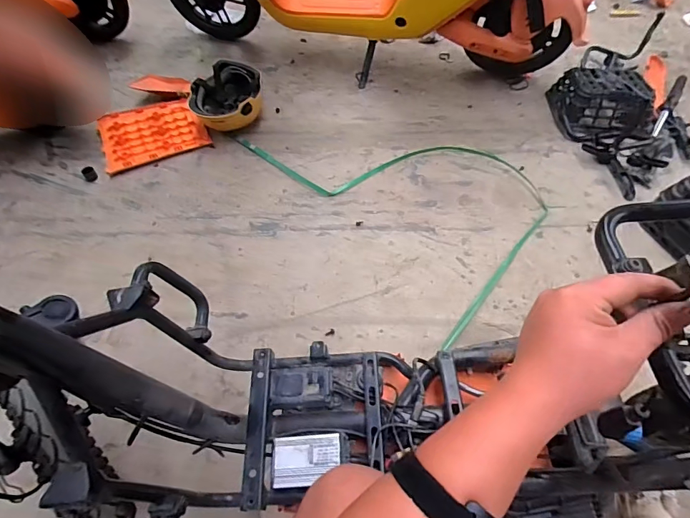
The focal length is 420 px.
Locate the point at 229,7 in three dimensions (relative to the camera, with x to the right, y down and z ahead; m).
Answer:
(-0.478, -1.044, 1.727)

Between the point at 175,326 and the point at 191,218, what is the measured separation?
0.705 meters

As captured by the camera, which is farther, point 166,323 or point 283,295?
point 283,295

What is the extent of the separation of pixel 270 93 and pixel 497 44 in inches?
32.44

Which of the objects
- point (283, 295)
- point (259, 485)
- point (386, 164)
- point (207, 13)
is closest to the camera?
point (259, 485)

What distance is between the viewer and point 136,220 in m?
1.254

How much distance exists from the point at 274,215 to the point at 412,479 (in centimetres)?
100.5

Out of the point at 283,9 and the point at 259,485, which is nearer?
the point at 259,485

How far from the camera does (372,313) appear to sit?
41.17 inches

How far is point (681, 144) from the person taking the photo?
1.370m

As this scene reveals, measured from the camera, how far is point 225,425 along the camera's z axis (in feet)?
2.030

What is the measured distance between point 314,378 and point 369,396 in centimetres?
9.3

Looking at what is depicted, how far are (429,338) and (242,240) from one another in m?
0.576

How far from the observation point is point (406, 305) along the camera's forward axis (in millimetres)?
1067

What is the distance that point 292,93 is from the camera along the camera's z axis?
63.13 inches

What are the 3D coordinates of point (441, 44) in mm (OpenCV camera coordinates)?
(409, -908, 1763)

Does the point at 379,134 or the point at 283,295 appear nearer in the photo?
the point at 283,295

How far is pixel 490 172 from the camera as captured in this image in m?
1.320

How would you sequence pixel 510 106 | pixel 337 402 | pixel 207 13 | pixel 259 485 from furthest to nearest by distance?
pixel 207 13, pixel 510 106, pixel 337 402, pixel 259 485

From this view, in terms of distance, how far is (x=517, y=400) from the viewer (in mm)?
295

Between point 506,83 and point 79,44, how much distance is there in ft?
4.884

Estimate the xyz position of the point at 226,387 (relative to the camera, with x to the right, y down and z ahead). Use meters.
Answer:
(-0.267, 0.289, 0.934)

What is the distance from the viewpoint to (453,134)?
1437mm
